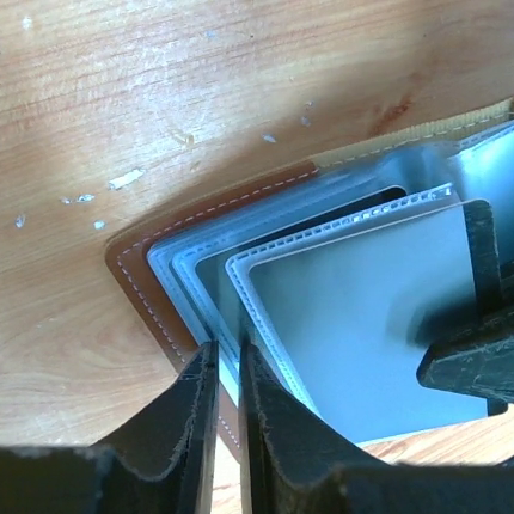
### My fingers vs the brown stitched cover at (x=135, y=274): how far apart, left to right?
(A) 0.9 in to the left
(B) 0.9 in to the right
A

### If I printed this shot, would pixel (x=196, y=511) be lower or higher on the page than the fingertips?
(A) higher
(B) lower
B

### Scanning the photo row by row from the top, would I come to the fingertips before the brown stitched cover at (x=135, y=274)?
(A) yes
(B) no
B

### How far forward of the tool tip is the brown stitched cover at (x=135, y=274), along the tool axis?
0.3 in.

